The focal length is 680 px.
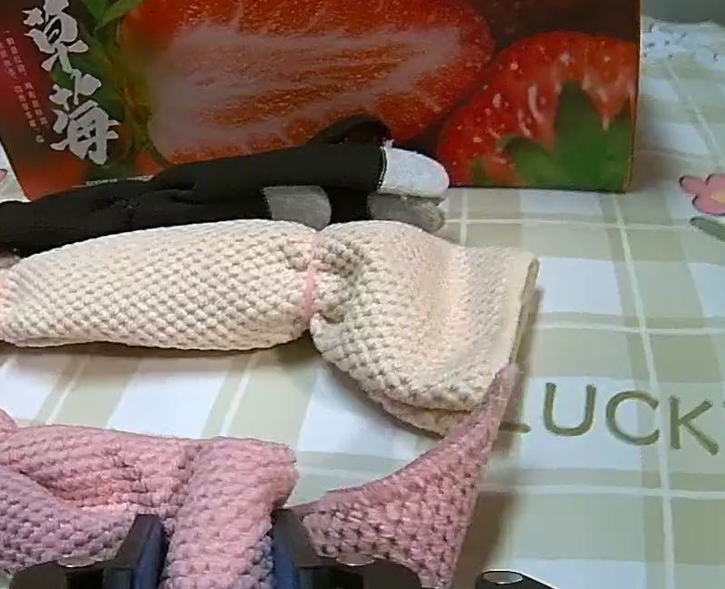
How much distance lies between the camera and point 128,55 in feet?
0.903

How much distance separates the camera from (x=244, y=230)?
0.740 ft

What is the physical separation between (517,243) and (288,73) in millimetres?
115

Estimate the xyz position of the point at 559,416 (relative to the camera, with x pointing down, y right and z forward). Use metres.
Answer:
(0.034, 0.060, 0.195)

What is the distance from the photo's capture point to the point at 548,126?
270 mm

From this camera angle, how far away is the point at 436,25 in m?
0.250

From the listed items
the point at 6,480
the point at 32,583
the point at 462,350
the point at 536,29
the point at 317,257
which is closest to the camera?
the point at 32,583

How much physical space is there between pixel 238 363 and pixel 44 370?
78 mm

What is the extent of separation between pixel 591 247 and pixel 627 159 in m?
0.049

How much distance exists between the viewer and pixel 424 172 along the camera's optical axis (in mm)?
241

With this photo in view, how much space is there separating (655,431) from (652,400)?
12 millimetres

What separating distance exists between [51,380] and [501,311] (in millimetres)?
161

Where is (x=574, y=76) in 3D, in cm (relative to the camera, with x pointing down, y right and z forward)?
(-8.7, 8.7, 25.4)

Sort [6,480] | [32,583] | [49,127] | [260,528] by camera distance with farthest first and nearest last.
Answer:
[49,127] → [6,480] → [260,528] → [32,583]

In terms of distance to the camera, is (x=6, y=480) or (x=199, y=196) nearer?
(x=6, y=480)

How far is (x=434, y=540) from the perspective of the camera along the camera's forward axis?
5.06 inches

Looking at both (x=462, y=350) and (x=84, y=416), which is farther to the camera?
(x=84, y=416)

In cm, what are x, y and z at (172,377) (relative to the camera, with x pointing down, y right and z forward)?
(2.8, -6.5, 22.7)

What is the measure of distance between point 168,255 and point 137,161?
0.367ft

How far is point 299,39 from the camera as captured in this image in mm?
262

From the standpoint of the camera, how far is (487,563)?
0.161 m

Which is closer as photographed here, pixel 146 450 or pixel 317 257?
pixel 146 450

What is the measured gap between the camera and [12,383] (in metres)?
0.232
